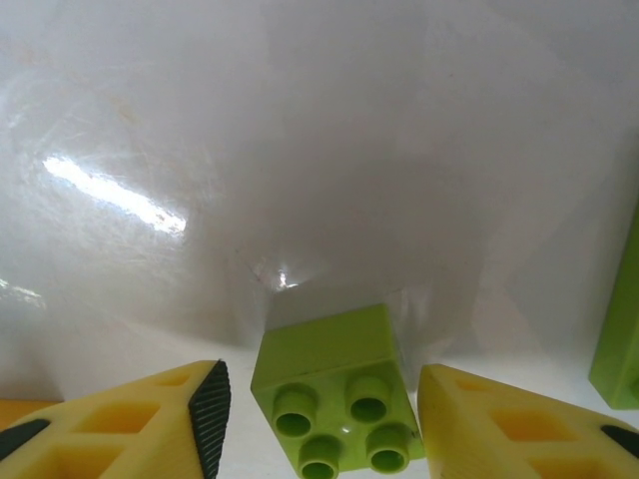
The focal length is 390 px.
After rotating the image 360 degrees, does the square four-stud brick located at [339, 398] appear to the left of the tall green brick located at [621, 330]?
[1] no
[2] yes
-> [2] yes
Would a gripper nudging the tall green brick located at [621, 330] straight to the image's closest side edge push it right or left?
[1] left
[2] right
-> [2] right
